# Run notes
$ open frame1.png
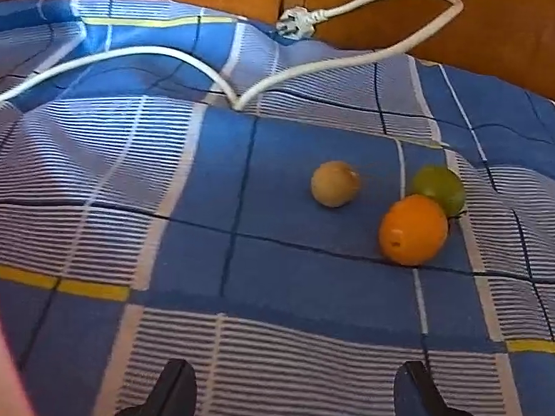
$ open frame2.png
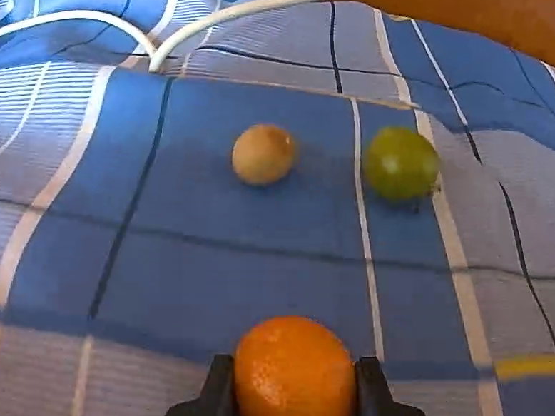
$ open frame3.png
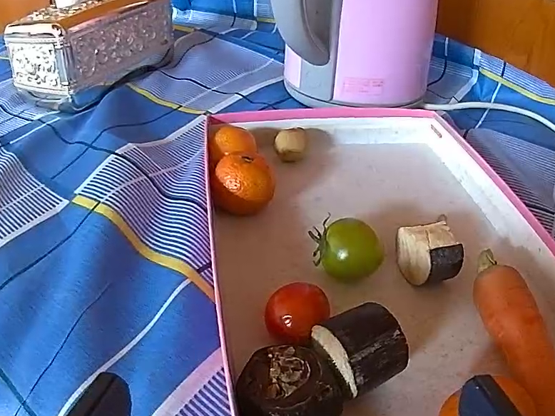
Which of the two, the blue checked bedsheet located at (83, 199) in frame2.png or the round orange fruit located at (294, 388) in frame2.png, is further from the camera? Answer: The blue checked bedsheet.
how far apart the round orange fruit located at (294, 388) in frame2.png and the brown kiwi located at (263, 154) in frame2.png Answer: 10.6 cm.
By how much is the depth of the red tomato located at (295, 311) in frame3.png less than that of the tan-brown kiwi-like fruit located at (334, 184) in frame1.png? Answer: 4.7 cm.
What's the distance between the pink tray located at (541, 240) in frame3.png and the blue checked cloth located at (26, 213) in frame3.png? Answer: 33.4 cm.
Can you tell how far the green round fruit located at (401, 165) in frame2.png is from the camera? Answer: 17.6 cm.
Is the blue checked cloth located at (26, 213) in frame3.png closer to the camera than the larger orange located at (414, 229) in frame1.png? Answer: No.
